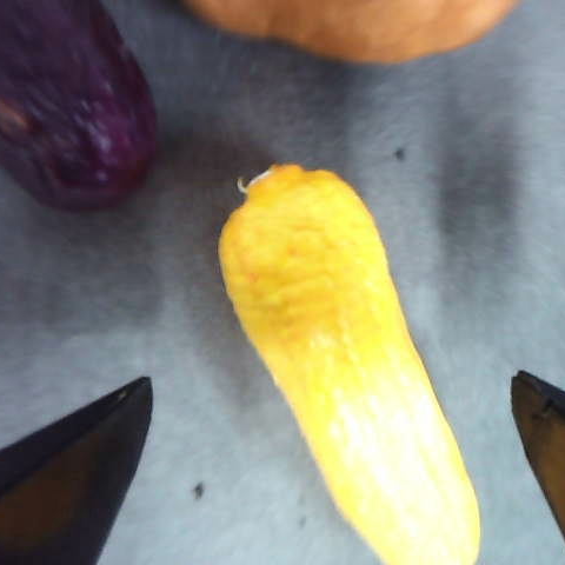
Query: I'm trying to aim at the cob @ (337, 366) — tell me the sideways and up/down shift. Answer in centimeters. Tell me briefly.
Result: You'd go 0.1 centimetres right and 0.3 centimetres up.
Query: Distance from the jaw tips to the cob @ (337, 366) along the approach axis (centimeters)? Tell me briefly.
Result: 0.7 centimetres ahead.
